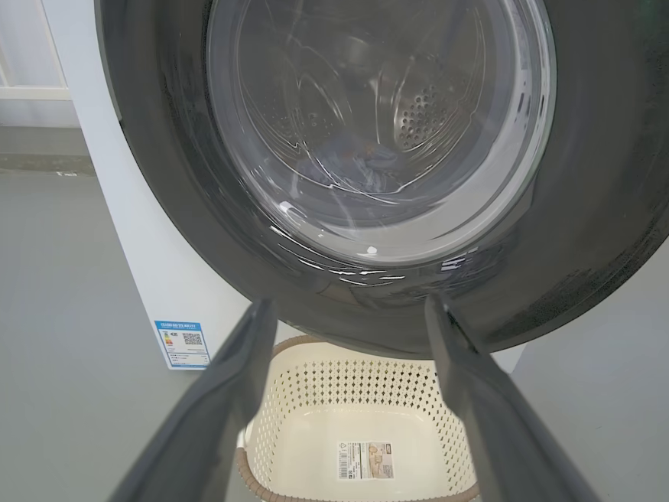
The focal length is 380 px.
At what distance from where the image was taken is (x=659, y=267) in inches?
34.50

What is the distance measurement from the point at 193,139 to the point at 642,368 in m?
0.81

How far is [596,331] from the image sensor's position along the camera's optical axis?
0.71m

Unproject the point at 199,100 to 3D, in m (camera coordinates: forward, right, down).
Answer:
(0.349, -0.126, -0.140)

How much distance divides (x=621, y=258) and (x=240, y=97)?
1.164 ft

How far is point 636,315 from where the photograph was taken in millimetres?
742

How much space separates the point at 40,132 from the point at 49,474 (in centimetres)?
95.8

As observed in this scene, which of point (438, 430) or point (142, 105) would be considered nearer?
point (142, 105)

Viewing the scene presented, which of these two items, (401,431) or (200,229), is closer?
(200,229)

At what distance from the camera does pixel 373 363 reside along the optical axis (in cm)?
55.4

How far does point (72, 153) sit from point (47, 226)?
0.22 metres

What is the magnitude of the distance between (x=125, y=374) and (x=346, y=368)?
1.214ft

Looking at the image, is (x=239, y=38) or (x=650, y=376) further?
(x=650, y=376)

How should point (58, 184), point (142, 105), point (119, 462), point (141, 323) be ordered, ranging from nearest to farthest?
point (142, 105), point (119, 462), point (141, 323), point (58, 184)

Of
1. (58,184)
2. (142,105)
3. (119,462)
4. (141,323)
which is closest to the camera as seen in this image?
(142,105)

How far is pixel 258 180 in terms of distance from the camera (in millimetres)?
405

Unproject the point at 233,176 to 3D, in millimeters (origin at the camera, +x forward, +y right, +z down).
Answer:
(395, -105, -78)

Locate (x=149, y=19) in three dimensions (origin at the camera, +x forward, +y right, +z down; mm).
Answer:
(295, -148, -184)

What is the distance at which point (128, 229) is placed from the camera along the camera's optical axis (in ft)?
1.51

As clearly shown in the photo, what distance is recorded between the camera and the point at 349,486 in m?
0.49

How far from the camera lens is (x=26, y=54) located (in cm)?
93.6

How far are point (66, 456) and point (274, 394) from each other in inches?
11.62

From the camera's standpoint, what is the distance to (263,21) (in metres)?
0.33
